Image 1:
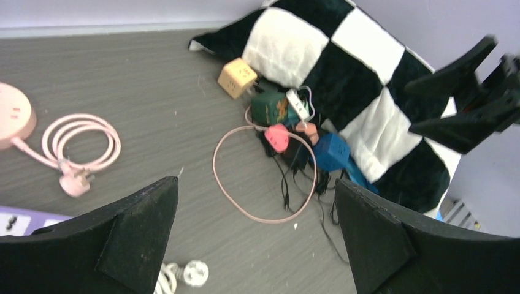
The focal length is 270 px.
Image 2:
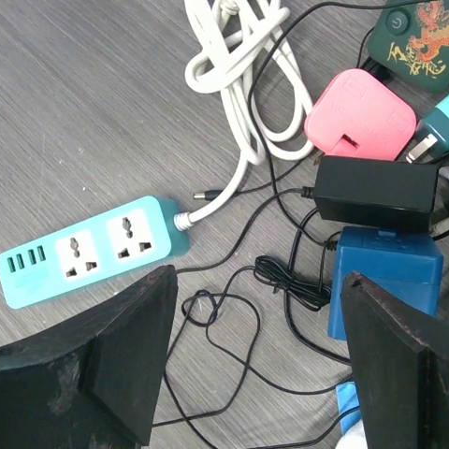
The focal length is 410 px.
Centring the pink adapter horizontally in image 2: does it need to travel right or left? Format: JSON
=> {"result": "left"}
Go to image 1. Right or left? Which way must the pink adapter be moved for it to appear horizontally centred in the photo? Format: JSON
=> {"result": "right"}
